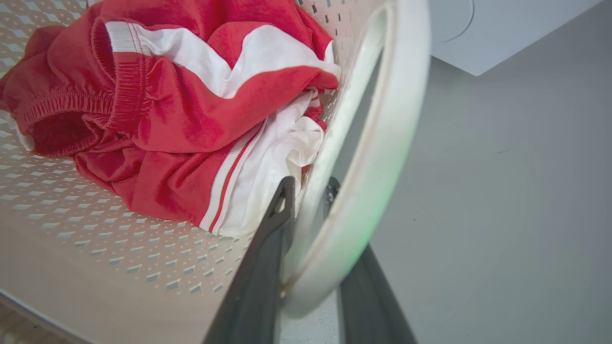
What's the depth of the spot at (83, 188) in this frame?
193 mm
camera to the spot at (251, 127) distance pls
178 mm
I'd like to know the distance between the spot at (166, 82) and the spot at (224, 144).
66 mm
